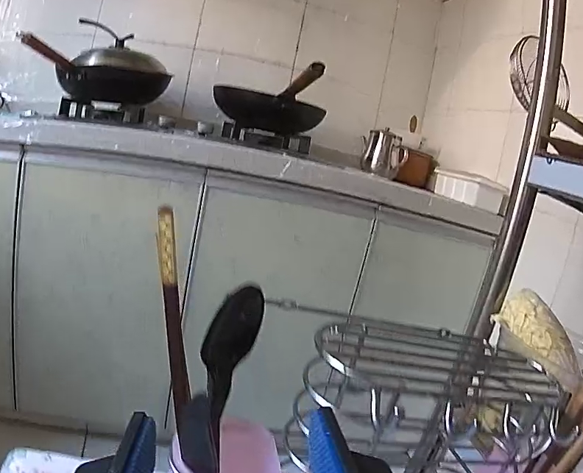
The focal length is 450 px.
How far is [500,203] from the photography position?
3.664ft

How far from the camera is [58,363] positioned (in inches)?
36.88

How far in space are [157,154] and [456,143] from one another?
97.1 cm

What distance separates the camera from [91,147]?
2.780ft

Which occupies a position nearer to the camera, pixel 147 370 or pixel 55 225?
pixel 55 225

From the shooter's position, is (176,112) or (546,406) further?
(176,112)

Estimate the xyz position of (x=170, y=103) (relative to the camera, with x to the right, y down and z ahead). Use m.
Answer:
(-0.379, -0.442, 1.399)

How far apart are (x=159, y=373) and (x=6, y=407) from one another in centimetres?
42.7

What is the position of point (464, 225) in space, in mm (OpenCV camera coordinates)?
(444, -39, 1112)

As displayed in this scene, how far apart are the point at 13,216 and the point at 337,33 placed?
3.916 feet

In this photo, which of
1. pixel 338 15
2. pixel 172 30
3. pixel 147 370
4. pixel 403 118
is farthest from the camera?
pixel 403 118

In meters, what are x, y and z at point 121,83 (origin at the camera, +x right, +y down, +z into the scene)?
(-0.414, -0.402, 1.053)

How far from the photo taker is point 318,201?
1004 millimetres

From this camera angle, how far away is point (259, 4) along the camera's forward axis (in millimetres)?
1396

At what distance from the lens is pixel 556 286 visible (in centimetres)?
92.7

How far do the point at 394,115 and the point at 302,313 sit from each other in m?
0.898

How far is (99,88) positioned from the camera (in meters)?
1.039

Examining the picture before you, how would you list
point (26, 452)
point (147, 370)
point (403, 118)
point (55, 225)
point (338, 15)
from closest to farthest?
point (26, 452) → point (55, 225) → point (147, 370) → point (338, 15) → point (403, 118)

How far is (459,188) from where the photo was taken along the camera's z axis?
1.166 metres

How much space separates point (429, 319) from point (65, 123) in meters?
0.995

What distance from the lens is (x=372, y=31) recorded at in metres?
1.508

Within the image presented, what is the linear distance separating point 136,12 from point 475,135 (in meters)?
1.133

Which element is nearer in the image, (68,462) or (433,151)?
(68,462)
